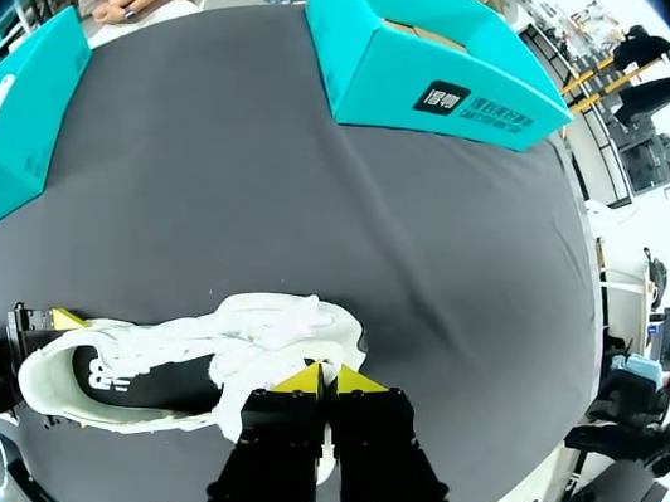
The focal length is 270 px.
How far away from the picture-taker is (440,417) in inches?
9.85

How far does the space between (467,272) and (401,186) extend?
0.13 metres

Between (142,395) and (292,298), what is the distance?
182mm

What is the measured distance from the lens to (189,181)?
22.9 centimetres

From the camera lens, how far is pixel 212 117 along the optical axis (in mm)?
247

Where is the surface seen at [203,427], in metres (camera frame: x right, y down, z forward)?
(-0.127, 0.167, 0.189)

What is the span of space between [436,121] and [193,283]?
0.33 meters

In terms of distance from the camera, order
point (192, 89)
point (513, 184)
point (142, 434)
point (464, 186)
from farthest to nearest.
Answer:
point (513, 184), point (464, 186), point (192, 89), point (142, 434)

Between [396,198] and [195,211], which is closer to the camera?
[195,211]

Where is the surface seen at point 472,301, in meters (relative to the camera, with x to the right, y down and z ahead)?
(0.168, 0.059, 0.287)

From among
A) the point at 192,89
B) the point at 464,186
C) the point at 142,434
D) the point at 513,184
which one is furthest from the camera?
the point at 513,184

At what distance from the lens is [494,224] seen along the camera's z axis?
319mm

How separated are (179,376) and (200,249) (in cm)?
12.2

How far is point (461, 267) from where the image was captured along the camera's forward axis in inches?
11.41

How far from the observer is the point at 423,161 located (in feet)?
1.00

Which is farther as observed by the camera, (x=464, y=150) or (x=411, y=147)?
(x=464, y=150)

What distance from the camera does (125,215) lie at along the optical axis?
0.21 m

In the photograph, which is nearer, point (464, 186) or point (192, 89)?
point (192, 89)

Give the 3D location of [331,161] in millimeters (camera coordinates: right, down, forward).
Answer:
(-3, -95, 271)

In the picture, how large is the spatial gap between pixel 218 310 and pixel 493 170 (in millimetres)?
409

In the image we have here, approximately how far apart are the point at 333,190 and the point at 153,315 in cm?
21.6

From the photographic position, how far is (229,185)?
23.9 cm

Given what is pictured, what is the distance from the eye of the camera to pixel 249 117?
10.14 inches
